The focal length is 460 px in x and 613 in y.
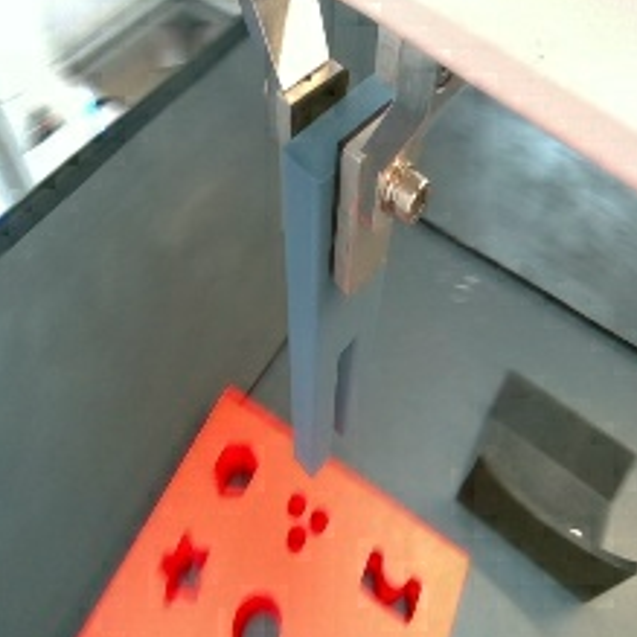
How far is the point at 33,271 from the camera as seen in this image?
34.0 cm

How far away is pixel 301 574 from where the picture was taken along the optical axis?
0.341m

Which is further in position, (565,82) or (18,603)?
(18,603)

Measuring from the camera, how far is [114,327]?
37.8 centimetres

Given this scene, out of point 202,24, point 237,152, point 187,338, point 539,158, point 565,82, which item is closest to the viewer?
point 565,82

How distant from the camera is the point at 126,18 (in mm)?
860

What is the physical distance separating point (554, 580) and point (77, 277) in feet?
1.457

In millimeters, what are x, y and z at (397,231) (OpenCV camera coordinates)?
(99, -82, 582)

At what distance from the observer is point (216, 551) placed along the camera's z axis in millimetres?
347

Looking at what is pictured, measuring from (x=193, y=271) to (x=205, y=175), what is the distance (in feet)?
0.233

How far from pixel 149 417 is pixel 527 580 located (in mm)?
346

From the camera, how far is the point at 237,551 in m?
0.348

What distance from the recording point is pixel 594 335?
0.512 m

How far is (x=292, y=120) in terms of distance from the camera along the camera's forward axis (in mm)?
126

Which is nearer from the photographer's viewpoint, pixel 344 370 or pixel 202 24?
pixel 344 370

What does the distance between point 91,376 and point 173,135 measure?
17.8cm

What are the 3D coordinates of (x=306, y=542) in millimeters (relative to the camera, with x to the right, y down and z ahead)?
(-9, 131, 352)

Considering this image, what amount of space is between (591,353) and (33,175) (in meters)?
0.621

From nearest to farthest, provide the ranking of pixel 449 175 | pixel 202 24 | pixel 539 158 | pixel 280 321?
pixel 280 321
pixel 539 158
pixel 449 175
pixel 202 24

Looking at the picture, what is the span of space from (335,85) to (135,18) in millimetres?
894

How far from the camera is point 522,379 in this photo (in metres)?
0.443

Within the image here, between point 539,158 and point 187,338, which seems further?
point 539,158

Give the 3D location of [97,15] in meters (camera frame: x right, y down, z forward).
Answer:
(-0.410, -0.421, 0.833)
